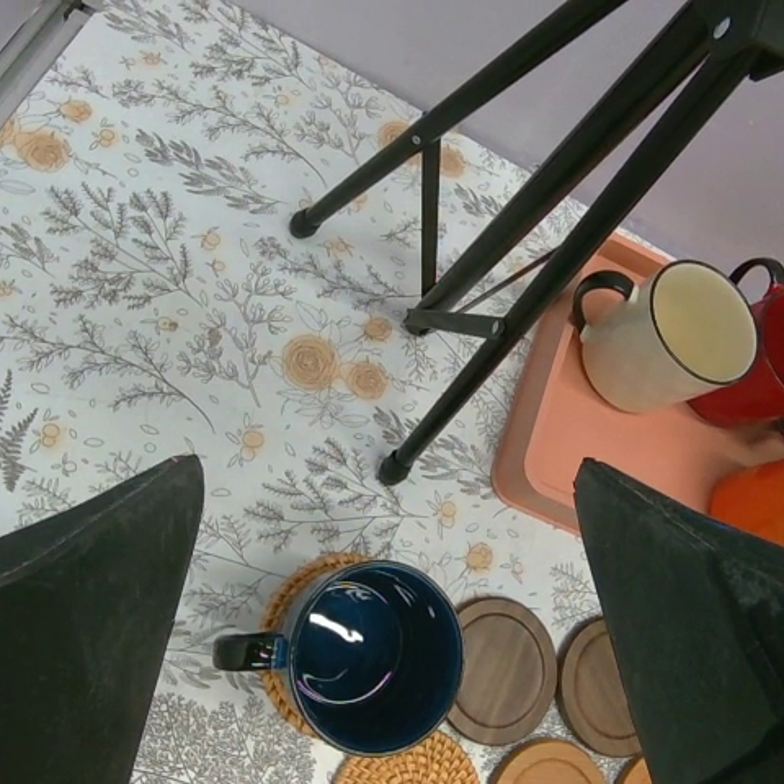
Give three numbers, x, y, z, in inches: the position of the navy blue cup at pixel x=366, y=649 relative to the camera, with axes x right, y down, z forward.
(-0.7, 6.0, 15.1)
